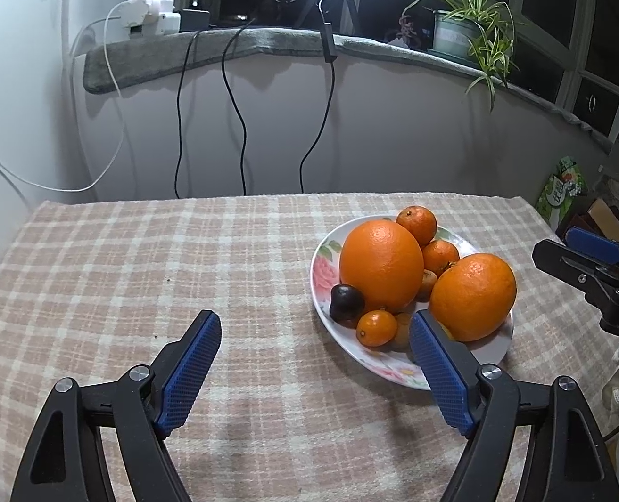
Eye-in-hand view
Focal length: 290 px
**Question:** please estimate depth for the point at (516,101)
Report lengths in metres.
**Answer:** 0.470

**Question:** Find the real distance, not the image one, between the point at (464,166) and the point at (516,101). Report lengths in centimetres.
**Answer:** 21.5

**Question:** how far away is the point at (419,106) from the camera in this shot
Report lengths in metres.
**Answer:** 0.469

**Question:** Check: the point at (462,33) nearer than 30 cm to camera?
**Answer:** no

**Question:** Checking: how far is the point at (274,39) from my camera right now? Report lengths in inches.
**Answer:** 13.8

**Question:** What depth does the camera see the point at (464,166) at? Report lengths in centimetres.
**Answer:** 58.2

